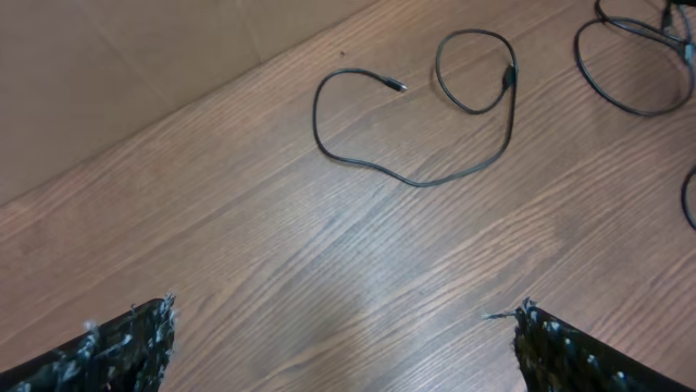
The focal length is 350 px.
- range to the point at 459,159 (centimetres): 48.5
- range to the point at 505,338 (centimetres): 42.5
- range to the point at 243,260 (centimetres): 45.3
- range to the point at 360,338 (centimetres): 42.6
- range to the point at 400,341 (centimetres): 42.5
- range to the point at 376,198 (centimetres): 47.2
